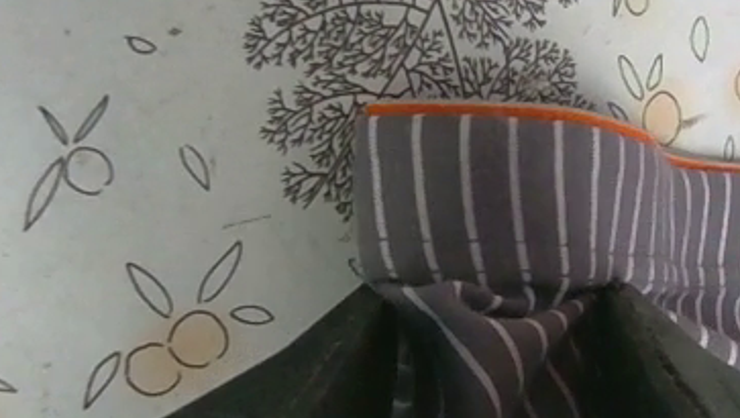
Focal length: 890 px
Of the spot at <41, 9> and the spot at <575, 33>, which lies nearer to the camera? the spot at <41, 9>
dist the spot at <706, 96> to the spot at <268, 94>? 4in
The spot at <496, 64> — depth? 6in
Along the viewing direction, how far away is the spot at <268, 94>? 6in
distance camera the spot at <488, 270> 5in
